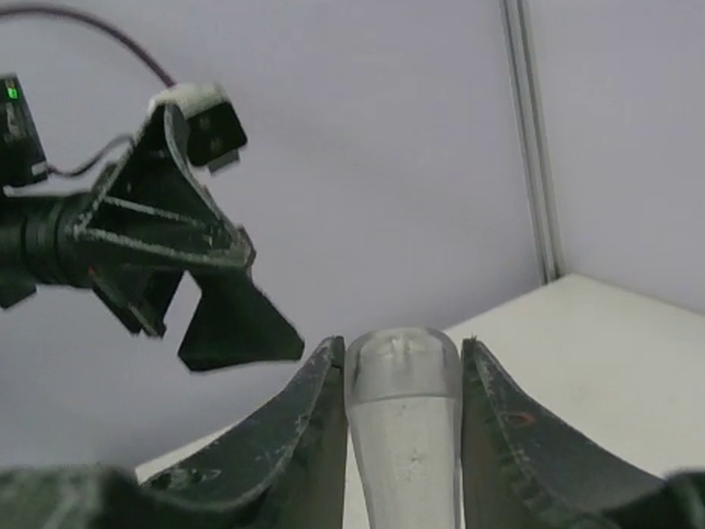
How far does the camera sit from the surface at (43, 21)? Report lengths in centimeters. 73.8 cm
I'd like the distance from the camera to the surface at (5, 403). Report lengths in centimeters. 81.0 cm
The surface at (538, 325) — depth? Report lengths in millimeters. 901 mm
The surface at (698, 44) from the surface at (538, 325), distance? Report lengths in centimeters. 40.8 cm
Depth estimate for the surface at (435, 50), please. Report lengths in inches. 35.8 in
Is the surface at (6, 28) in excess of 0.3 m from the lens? yes
